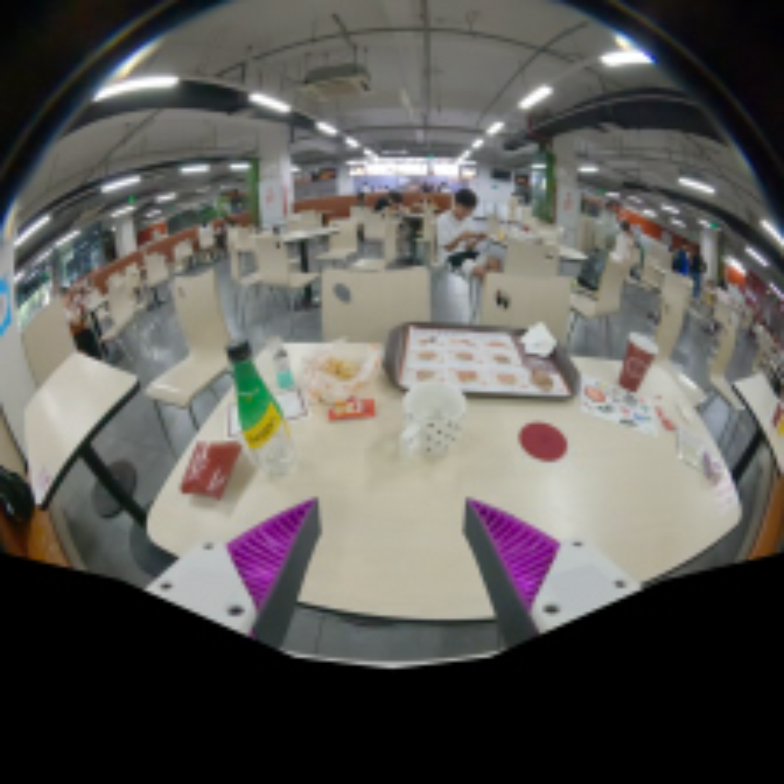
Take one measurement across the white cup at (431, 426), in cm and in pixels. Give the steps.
Actual size ≈ 10.9 cm
Edges: (430, 453), (435, 383)
Size in pixels = sqrt((435 - 430)^2 + (453 - 383)^2) = 70 px
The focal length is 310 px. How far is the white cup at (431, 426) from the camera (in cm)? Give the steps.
Depth = focal length * actual size / size in pixels = 310 * 10.9 / 70 = 48.3 cm
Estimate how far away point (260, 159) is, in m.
4.941
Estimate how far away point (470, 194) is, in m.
2.075
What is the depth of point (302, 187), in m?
6.045
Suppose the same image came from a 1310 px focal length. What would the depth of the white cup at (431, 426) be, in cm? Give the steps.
Depth = focal length * actual size / size in pixels = 1310 * 10.9 / 70 = 204.0 cm
